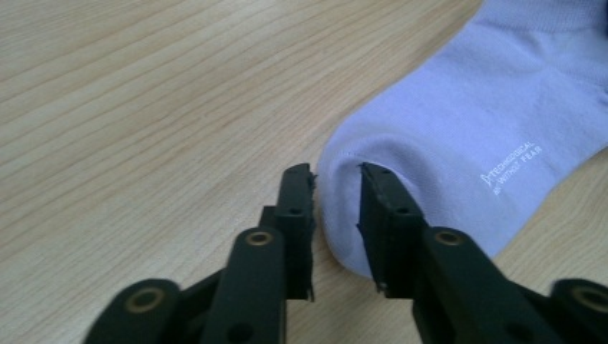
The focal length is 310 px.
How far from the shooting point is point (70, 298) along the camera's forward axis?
105mm

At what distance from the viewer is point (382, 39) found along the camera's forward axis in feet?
0.540

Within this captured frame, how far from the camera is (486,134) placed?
129 millimetres

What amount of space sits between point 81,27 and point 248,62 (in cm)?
8.2

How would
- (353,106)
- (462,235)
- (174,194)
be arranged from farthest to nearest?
1. (353,106)
2. (174,194)
3. (462,235)

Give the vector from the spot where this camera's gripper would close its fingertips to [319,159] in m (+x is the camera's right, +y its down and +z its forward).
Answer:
(-0.004, -0.012, 0.021)

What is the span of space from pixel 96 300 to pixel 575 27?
239 mm

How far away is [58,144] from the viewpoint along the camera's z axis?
4.93 inches

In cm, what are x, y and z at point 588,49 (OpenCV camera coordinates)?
(14.0, -6.0, 15.1)

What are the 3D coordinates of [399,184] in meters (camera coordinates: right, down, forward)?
(0.027, 0.004, 0.086)

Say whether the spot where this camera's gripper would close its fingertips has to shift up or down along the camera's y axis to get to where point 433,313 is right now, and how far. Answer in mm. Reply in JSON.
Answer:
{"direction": "down", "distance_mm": 23}

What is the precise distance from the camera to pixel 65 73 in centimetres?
13.8

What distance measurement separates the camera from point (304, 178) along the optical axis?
3.61 inches

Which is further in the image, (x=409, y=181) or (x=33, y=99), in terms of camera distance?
(x=33, y=99)

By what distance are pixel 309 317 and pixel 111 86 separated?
0.129 metres

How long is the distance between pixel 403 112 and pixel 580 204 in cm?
9.3

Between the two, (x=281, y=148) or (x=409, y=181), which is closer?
(x=409, y=181)

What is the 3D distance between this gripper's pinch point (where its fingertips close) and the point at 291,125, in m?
0.041

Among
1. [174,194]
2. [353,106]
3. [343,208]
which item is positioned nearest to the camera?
[343,208]

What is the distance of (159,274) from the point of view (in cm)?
11.0

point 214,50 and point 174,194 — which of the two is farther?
point 214,50

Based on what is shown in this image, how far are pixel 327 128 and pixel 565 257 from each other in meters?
0.114

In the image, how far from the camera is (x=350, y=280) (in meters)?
0.117

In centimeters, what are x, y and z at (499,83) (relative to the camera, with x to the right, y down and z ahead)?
(9.3, -4.1, 14.5)

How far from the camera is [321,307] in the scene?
0.113 metres

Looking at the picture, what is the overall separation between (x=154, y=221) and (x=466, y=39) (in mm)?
163

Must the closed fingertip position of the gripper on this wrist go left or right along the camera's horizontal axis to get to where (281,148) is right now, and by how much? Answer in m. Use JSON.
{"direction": "left", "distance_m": 0.020}
